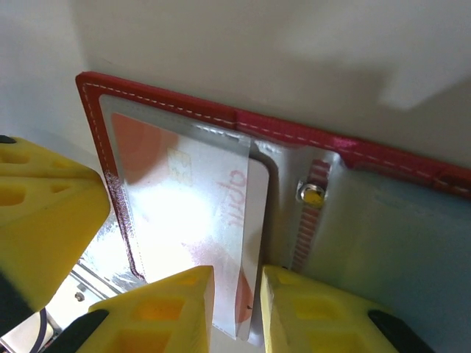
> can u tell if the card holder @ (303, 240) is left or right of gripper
right
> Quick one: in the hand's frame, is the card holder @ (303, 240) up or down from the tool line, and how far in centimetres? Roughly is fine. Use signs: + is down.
-2
